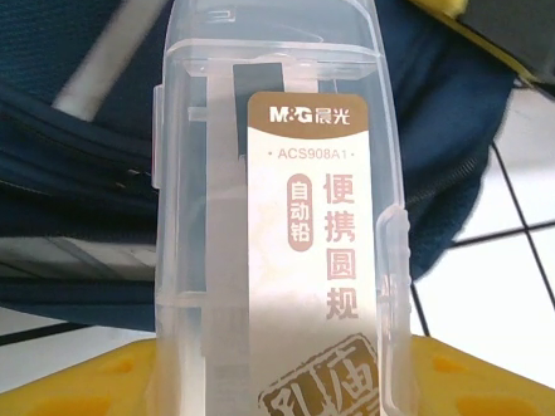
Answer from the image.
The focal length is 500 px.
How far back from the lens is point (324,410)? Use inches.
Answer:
It's about 3.0 in away.
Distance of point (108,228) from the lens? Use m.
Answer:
Close to 0.166 m.
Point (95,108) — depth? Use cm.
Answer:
14.3 cm.
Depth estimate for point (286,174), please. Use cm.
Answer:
It's 8.6 cm away.
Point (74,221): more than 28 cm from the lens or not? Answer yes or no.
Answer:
no
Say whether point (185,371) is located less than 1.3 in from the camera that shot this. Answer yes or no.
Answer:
no
